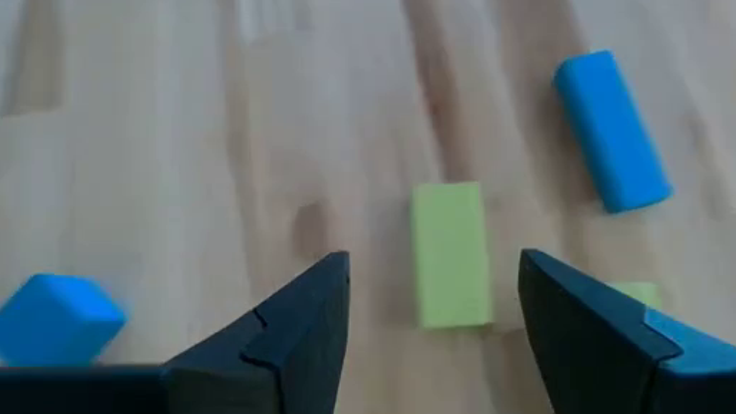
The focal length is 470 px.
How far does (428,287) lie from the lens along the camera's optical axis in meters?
0.19

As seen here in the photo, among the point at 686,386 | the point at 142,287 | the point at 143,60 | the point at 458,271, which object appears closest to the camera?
the point at 686,386

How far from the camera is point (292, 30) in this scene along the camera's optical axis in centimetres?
24.3

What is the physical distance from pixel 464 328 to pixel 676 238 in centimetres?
10.7

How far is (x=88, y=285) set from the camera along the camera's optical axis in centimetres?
21.0

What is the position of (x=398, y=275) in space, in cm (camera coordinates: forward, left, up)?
(21.1, -1.4, -3.1)

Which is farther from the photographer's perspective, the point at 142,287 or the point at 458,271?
the point at 142,287

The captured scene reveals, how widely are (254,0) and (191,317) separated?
165 millimetres

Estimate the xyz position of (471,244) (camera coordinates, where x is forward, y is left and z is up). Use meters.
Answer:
(0.197, -0.044, -0.016)

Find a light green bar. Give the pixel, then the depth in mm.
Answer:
(450,254), 196 mm

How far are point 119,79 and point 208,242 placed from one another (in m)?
0.10

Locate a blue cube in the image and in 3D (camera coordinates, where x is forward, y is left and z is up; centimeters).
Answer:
(52, 318), at (18.5, 12.1, -4.3)

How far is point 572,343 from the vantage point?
79 millimetres

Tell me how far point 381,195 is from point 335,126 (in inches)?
1.64

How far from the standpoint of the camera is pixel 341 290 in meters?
0.09

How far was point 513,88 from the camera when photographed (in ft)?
0.75

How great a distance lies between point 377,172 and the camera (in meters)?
0.22

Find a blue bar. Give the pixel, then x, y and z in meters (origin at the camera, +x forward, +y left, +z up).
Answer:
[613, 131], at (0.201, -0.110, 0.034)

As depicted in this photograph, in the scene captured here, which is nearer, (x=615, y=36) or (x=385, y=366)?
(x=385, y=366)

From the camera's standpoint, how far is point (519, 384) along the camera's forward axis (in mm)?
198
